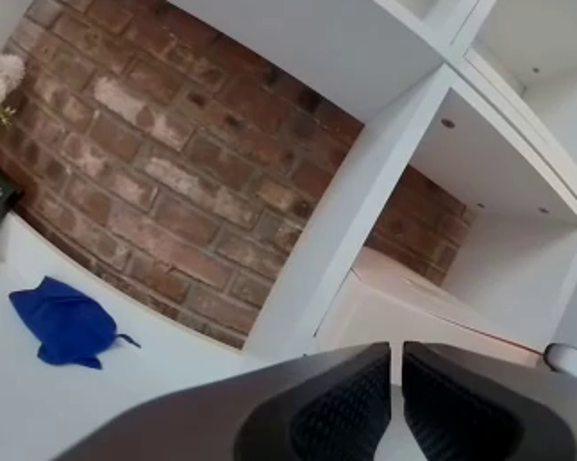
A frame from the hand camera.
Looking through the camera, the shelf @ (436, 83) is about 170 mm away.
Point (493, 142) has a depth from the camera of 193 mm.
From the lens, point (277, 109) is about 463 mm away.
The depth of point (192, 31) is 440 mm.
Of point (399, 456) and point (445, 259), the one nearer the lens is point (399, 456).
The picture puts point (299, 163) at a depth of 476 mm.
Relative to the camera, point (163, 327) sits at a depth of 432 mm.
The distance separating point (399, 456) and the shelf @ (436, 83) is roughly 508 mm.
